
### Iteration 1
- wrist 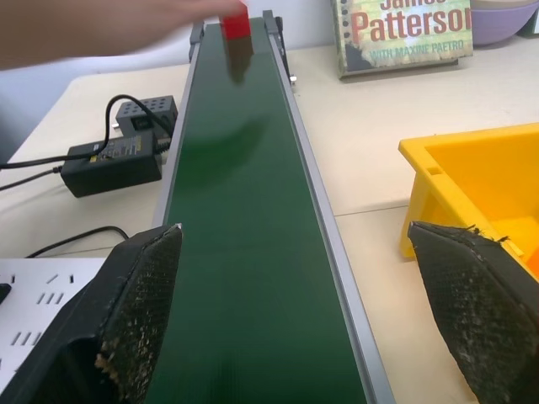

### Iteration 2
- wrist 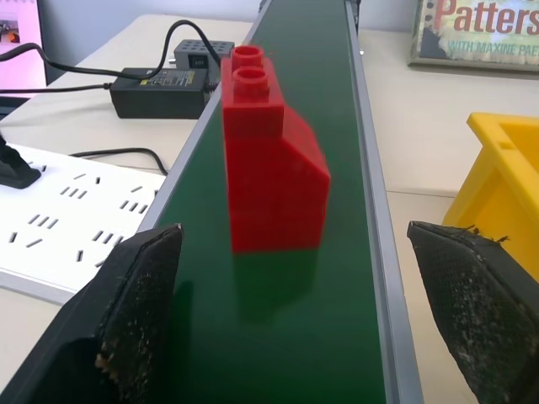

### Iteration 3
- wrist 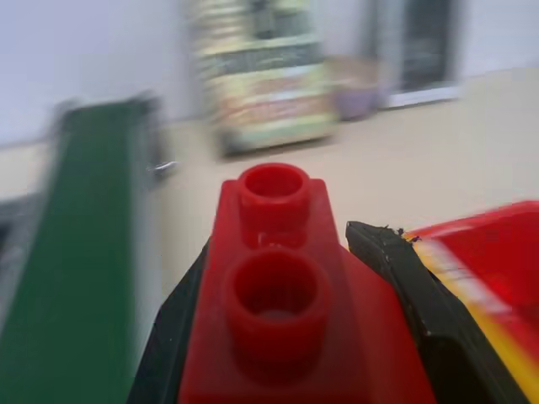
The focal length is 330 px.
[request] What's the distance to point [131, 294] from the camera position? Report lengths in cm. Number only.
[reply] 21.1
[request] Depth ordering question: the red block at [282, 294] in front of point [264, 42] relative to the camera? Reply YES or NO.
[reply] YES
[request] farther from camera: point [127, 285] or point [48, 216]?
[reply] point [48, 216]
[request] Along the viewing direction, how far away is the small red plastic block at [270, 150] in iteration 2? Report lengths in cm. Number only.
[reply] 9.6
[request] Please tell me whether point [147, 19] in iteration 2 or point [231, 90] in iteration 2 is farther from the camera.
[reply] point [147, 19] in iteration 2
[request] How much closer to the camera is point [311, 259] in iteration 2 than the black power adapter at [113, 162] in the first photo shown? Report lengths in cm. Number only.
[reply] 19.9
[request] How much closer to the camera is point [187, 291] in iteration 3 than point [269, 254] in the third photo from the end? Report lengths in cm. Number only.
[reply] 9.6
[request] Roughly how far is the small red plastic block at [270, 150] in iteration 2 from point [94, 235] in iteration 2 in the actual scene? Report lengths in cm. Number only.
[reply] 13.4
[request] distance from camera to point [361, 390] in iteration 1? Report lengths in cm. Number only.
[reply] 11.5
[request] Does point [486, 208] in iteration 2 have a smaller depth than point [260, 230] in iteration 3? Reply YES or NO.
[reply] NO
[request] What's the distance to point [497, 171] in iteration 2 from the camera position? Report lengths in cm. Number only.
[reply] 15.9
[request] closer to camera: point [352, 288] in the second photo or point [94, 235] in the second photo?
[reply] point [352, 288] in the second photo
